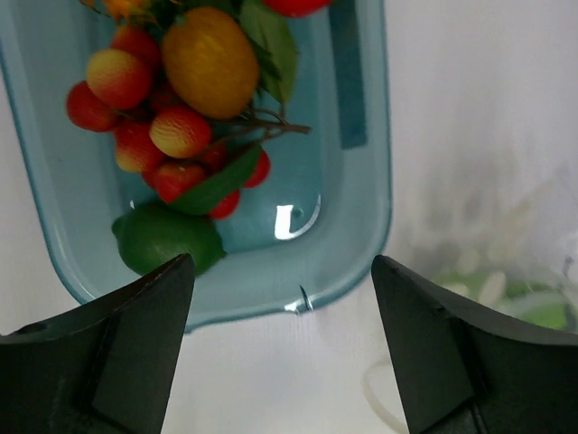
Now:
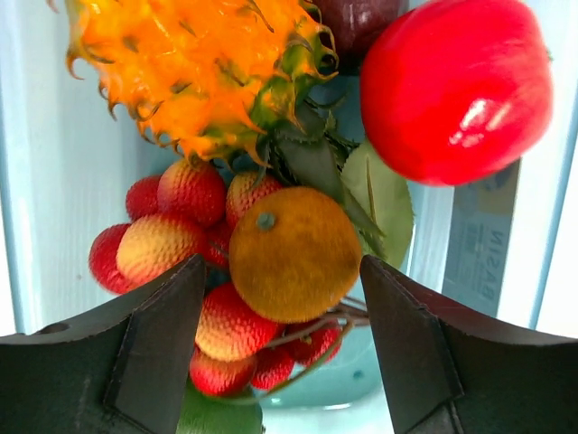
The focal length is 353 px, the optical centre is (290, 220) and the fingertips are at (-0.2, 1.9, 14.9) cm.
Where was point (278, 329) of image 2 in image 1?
[213, 130]
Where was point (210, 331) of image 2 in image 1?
[161, 126]
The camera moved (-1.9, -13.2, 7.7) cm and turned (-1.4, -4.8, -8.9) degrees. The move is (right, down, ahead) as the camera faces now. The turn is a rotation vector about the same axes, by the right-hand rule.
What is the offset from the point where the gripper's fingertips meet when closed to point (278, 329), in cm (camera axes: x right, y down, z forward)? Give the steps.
In image 1: (213, 130)
Lens distortion: small
Corrected for the turn = (213, 130) rotated by (1.4, 4.8, 8.9) degrees = (258, 113)
Shift in y = 113 - 329 = -216 px
Pixels from centre = 113 - 220 = -107 px
Depth = (focal length * move down - pixels from centre * move ahead) / shift = (353 * (-13.2) - (-107) * 7.7) / (-216) = (-4659.6 - (-823.9)) / (-216) = -3835.7 / (-216) = 17.8 cm
Right of the camera = (x - centre x) * depth / focal length = (278 - 290) * 17.8 / 353 = -0.6 cm
Down from the camera = (y - centre y) * depth / focal length = (329 - 220) * 17.8 / 353 = 5.5 cm
From the fingertips = (right, down, depth) - fingertips = (-0.6, 5.5, 17.8) - (-0.2, 1.9, 14.9) = (-0.4, 3.6, 2.9) cm
Between the fingers? no
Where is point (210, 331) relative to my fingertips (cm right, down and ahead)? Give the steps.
In image 1: (161, 126)
Lens distortion: small
Corrected for the turn = (161, 126) rotated by (1.4, 4.8, 8.9) degrees = (209, 103)
Shift in y = 103 - 331 = -228 px
Pixels from centre = 103 - 220 = -117 px
Depth = (focal length * move down - pixels from centre * move ahead) / shift = (353 * (-13.2) - (-117) * 7.7) / (-228) = (-4659.6 - (-900.9)) / (-228) = -3758.7 / (-228) = 16.5 cm
Right of the camera = (x - centre x) * depth / focal length = (210 - 290) * 16.5 / 353 = -3.7 cm
Down from the camera = (y - centre y) * depth / focal length = (331 - 220) * 16.5 / 353 = 5.2 cm
From the fingertips = (right, down, depth) - fingertips = (-3.7, 5.2, 16.5) - (-0.2, 1.9, 14.9) = (-3.5, 3.3, 1.6) cm
Between the fingers? no
